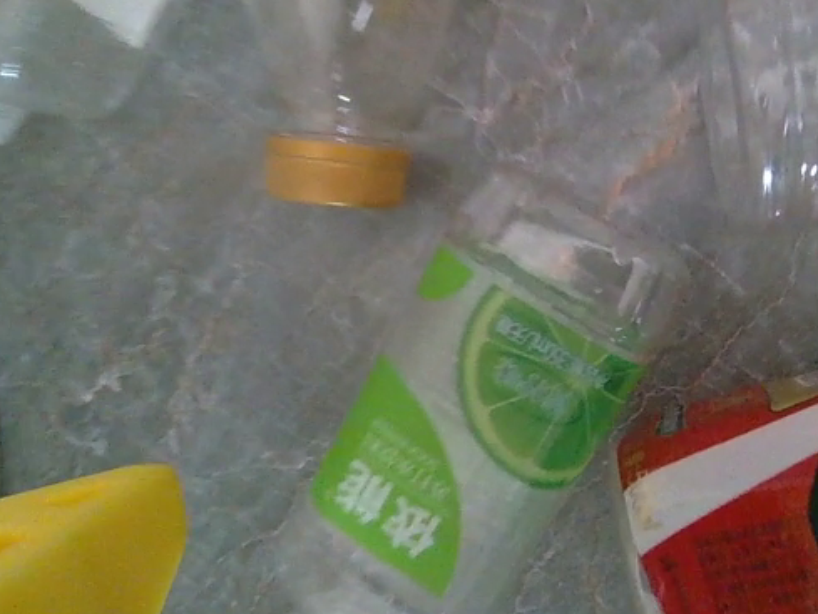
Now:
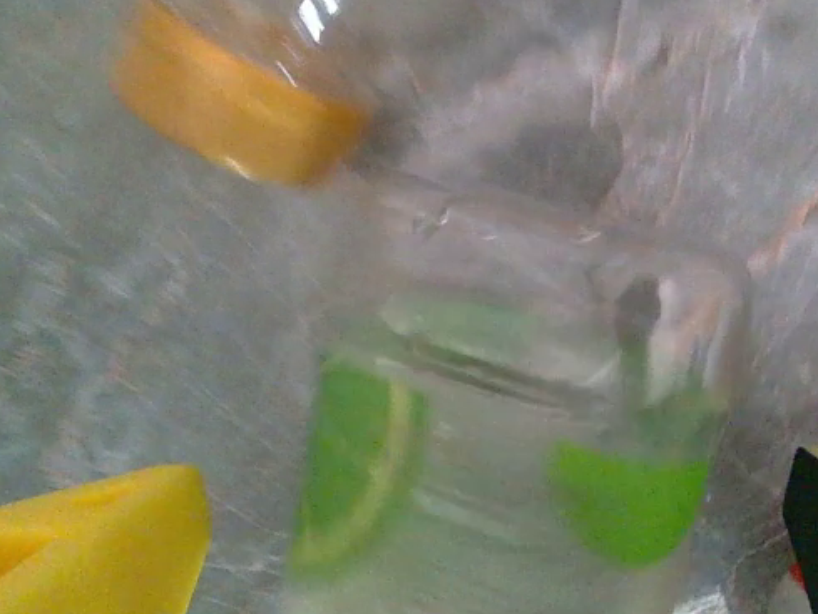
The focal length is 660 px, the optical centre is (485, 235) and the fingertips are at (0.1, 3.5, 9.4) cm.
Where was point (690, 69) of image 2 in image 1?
[533, 103]
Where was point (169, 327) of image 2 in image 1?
[236, 308]
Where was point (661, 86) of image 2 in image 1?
[516, 116]
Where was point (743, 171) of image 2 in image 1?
[576, 164]
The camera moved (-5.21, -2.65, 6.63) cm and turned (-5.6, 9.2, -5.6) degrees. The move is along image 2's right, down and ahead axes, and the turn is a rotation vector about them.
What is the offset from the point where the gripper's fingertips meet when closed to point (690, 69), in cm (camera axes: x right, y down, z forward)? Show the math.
In image 1: (533, 103)
Lens distortion: small
With the camera's turn undone = (533, 103) rotated by (5.6, -9.2, 5.6) degrees = (443, 35)
Parallax in x = 443 - 690 = -247 px
Pixels from centre = 443 - 485 = -42 px
Depth = (focal length * move right - pixels from centre * move ahead) / parallax = (660 * (-5.21) - (-42) * 6.63) / (-247) = (-3438.6 - (-278.46)) / (-247) = -3160.14 / (-247) = 12.8 cm
Right of the camera = (x - centre x) * depth / focal length = (690 - 485) * 12.8 / 660 = 4.0 cm
Down from the camera = (y - centre y) * depth / focal length = (69 - 235) * 12.8 / 660 = -3.2 cm
Offset = (right, down, depth) - fingertips = (4.0, -3.2, 12.8) - (0.1, 3.5, 9.4) = (3.9, -6.7, 3.4) cm
If I closed now, would that point be between the fingertips? no
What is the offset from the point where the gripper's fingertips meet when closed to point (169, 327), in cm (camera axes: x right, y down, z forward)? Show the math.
In image 1: (236, 308)
Lens distortion: small
With the camera's turn undone = (236, 308) rotated by (5.6, -9.2, 5.6) degrees = (104, 214)
Parallax in y = 214 - 327 = -113 px
Pixels from centre = 214 - 235 = -21 px
Depth = (focal length * move down - pixels from centre * move ahead) / parallax = (660 * (-2.65) - (-21) * 6.63) / (-113) = (-1749 - (-139.23)) / (-113) = -1609.77 / (-113) = 14.2 cm
Right of the camera = (x - centre x) * depth / focal length = (169 - 485) * 14.2 / 660 = -6.8 cm
Down from the camera = (y - centre y) * depth / focal length = (327 - 235) * 14.2 / 660 = 2.0 cm
Offset = (right, down, depth) - fingertips = (-6.8, 2.0, 14.2) - (0.1, 3.5, 9.4) = (-6.9, -1.5, 4.8) cm
If I closed now, would that point be between the fingertips? no
